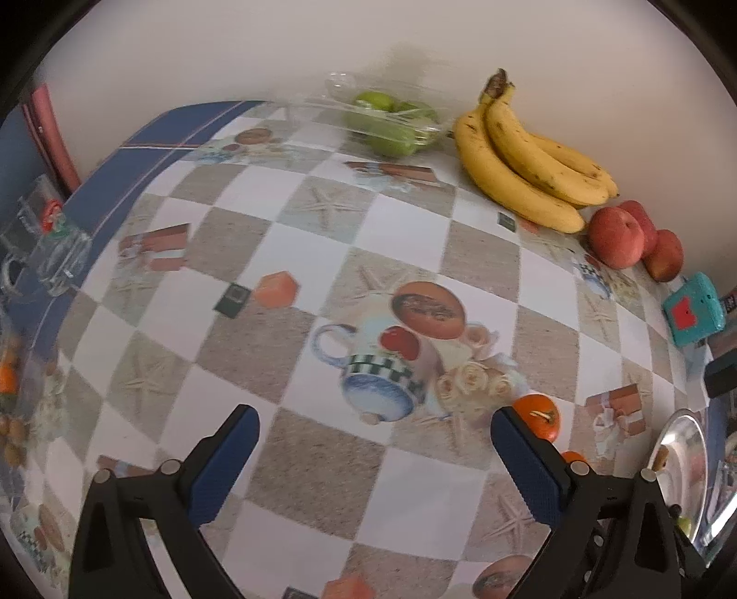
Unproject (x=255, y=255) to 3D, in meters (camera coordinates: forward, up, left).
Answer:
(0.191, 0.050, 0.086)

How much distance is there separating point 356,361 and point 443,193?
0.18 m

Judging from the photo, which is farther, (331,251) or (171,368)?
(331,251)

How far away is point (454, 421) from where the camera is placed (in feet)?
0.52

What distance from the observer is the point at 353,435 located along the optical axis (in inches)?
5.93

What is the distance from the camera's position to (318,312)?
0.587 feet

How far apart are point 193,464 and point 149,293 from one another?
0.573 feet

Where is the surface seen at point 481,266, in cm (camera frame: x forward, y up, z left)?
(20.7, 4.5, -8.5)

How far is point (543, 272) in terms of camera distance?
0.21 meters

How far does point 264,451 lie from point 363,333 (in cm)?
9.3

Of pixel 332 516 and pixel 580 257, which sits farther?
pixel 580 257

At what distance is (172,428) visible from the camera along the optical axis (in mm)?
135

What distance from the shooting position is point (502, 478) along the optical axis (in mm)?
145

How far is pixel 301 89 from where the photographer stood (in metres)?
0.30

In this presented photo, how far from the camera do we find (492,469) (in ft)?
0.48

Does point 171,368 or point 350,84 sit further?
point 350,84

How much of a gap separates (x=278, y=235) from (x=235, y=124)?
0.820 feet
